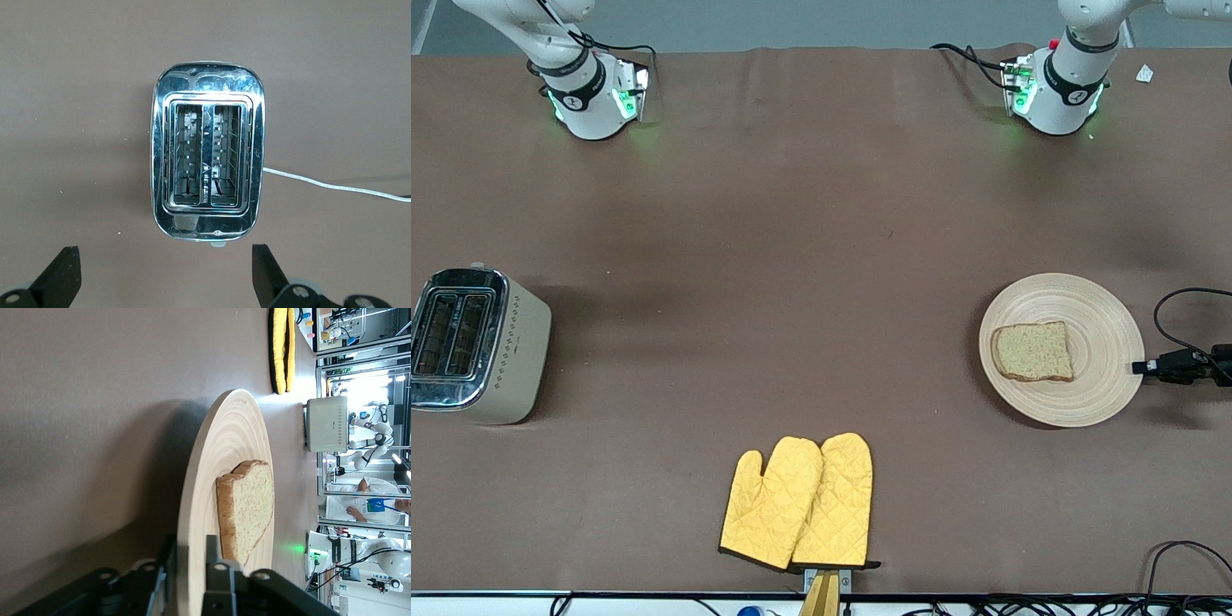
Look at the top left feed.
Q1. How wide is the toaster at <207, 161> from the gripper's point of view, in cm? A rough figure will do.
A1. about 15cm

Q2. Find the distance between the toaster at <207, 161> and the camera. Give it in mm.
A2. about 396mm

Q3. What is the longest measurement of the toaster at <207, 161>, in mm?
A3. about 246mm

